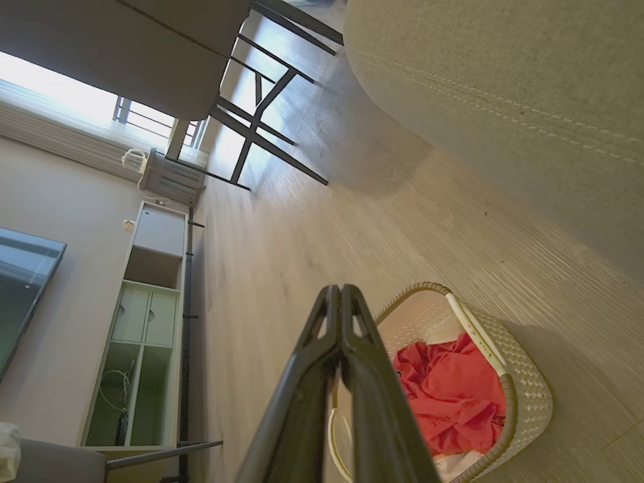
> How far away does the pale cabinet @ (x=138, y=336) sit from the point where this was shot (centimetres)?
approx. 174.5 cm
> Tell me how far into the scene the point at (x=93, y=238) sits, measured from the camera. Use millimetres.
approx. 2551 mm
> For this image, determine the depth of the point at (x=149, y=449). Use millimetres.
approx. 1456 mm
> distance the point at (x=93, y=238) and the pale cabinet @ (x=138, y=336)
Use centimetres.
approx. 123.1 cm
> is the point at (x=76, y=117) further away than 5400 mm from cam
nope
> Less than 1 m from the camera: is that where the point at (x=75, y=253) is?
nope
